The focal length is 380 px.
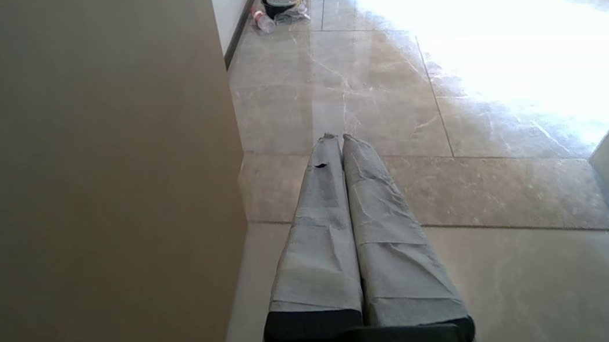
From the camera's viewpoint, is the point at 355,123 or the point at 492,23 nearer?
the point at 355,123

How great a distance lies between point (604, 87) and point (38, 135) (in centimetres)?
163.8

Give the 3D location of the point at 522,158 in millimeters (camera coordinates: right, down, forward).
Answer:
(618, -35, 1068)

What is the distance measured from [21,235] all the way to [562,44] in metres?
1.872

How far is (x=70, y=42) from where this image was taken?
0.297 metres

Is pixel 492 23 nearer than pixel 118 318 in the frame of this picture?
No

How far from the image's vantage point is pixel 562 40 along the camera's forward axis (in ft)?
5.100

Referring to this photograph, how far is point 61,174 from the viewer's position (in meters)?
0.288

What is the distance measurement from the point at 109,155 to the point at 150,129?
90 mm

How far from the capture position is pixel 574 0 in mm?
1839

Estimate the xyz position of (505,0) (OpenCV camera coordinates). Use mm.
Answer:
(1001, -848, 1856)

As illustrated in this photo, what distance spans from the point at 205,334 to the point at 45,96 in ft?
1.557

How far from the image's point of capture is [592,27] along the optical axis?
5.349 ft

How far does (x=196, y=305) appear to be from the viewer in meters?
0.583

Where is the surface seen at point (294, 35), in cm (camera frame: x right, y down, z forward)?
(-4.6, -60.2, 166.9)

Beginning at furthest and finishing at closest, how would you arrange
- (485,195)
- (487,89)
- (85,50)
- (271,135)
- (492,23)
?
1. (492,23)
2. (487,89)
3. (271,135)
4. (485,195)
5. (85,50)

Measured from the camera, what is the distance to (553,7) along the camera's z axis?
1.781m

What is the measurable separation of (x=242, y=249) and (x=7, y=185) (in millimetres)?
660

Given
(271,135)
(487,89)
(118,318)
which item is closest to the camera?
(118,318)

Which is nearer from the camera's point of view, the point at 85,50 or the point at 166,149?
the point at 85,50

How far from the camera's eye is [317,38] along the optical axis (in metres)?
1.643

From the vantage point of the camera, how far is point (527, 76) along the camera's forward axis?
1364mm

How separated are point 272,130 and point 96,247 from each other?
893mm
